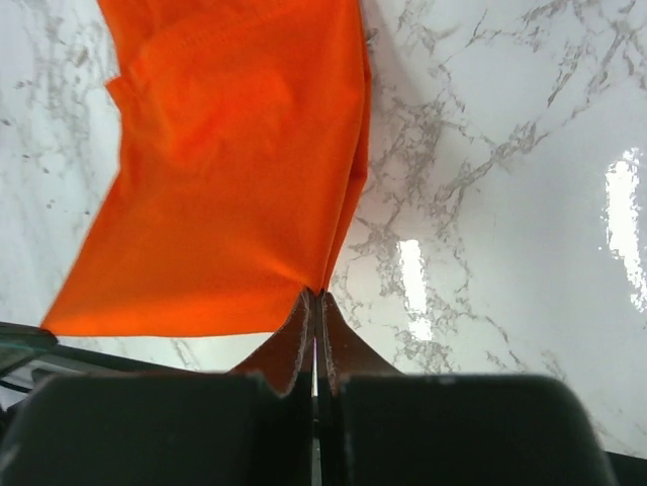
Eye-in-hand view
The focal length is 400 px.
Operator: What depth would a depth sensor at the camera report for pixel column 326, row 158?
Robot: 209 mm
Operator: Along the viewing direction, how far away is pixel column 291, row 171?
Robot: 225 mm
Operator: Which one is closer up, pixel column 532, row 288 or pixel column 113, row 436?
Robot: Pixel column 113, row 436
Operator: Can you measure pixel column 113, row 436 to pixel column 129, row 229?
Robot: 259 mm
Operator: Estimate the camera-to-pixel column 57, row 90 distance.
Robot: 385 mm
